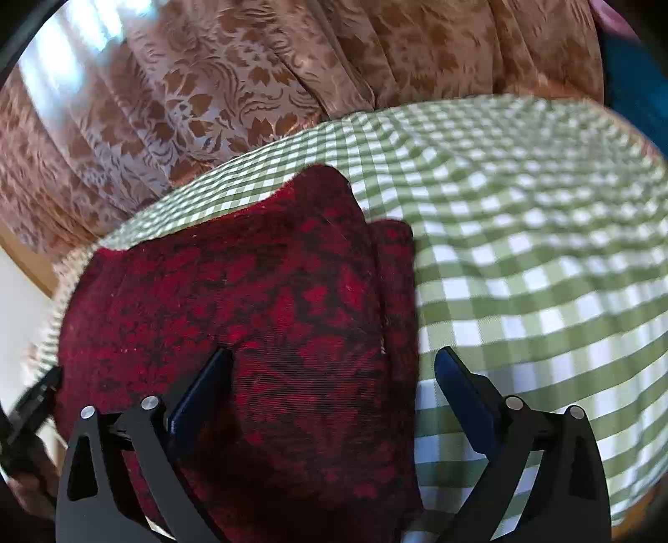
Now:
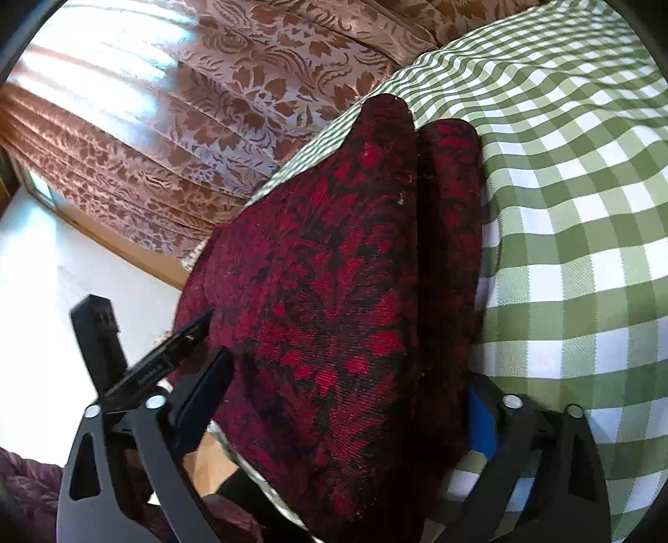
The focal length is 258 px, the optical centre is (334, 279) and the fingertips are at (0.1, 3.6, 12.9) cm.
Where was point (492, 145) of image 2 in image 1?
[427, 250]
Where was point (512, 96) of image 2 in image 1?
[446, 193]
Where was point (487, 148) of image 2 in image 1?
[422, 254]
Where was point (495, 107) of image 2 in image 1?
[428, 201]
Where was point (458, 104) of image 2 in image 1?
[391, 189]
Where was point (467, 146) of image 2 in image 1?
[407, 256]
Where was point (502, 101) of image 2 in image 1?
[435, 195]
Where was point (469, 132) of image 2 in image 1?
[409, 237]
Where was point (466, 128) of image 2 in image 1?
[408, 232]
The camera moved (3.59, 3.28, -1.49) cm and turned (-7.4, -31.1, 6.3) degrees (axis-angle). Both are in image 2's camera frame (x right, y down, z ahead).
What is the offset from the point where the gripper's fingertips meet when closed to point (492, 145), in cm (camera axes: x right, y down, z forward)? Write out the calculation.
In image 1: (427, 250)
Lens distortion: too large to triangulate
Depth ≈ 12.2 cm
Right of the camera ≈ 9.8 cm
Down from the camera ≈ -8.3 cm
Offset = (right, down, depth) - fingertips = (9.8, -8.3, 12.2) - (0.1, 3.6, 12.9) = (9.7, -11.9, -0.7) cm
Between the fingers? no
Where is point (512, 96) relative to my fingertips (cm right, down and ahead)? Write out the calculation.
In image 1: (446, 193)
Lens distortion: too large to triangulate
Depth ≈ 12.9 cm
Right of the camera ≈ 14.2 cm
Down from the camera ≈ -14.6 cm
Offset = (right, down, depth) - fingertips = (14.2, -14.6, 12.9) - (0.1, 3.6, 12.9) = (14.1, -18.2, 0.0) cm
Between the fingers? no
